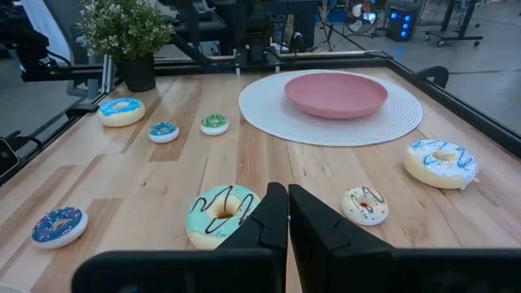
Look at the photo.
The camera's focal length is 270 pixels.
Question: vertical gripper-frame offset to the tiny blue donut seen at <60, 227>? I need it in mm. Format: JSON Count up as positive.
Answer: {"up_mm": -116}

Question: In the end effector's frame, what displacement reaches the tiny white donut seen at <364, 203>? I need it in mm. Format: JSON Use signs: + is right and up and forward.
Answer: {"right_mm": 103, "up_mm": -104, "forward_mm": 154}

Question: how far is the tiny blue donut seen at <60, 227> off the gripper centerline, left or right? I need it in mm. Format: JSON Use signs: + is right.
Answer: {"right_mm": -218}

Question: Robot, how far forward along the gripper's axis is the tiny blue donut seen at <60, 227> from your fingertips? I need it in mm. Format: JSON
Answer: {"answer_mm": 128}

